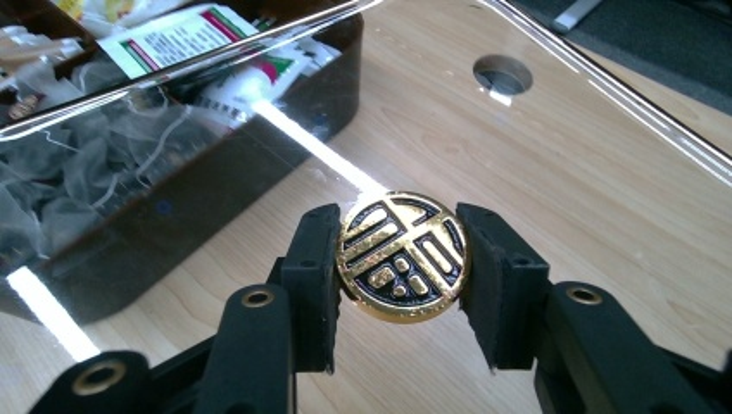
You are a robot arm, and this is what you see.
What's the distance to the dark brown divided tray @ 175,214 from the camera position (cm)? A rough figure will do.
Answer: 19 centimetres
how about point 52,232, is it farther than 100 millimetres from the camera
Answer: Yes
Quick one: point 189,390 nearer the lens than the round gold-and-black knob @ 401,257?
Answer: Yes
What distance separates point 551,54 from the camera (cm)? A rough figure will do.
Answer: 33 centimetres
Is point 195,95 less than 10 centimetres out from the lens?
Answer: No
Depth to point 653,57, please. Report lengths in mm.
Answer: 1355 millimetres
